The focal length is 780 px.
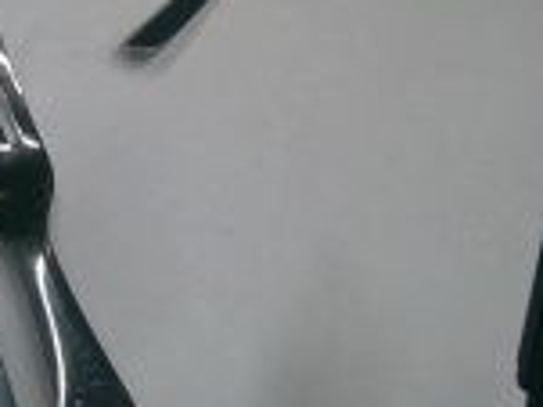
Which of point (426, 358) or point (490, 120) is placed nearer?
point (426, 358)

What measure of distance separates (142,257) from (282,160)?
0.043 m

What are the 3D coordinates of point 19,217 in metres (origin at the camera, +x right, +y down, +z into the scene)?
(-0.049, 0.003, 0.147)

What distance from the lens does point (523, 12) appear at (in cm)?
24.2

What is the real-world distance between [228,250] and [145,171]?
0.083 feet

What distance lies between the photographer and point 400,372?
15.7 centimetres

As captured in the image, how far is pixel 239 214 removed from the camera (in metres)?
0.169

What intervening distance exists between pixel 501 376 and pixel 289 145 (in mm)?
64

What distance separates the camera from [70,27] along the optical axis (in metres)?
0.190

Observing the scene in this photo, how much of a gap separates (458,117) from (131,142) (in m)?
0.082

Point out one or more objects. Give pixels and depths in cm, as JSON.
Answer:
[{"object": "wooden-handled fork", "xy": [23, 199], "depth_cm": 15.0}]

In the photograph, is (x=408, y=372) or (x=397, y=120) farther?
(x=397, y=120)

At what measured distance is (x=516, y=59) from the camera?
227 millimetres

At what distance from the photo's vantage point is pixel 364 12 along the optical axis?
0.223 meters

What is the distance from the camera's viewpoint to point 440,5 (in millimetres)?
234

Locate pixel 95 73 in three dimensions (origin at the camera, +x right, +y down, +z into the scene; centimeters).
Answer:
(-4.2, -3.1, 18.2)

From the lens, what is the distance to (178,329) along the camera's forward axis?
14.8 centimetres
